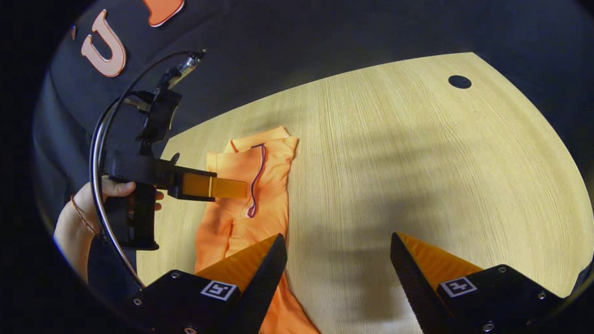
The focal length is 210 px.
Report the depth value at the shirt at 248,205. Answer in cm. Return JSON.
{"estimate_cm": 33.8}

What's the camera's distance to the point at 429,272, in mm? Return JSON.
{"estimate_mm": 79}

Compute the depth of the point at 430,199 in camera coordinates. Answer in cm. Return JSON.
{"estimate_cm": 22.5}

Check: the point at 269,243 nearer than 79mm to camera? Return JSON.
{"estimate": false}

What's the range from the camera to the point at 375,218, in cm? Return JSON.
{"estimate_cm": 24.9}

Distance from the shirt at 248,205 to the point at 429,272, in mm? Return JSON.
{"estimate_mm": 300}

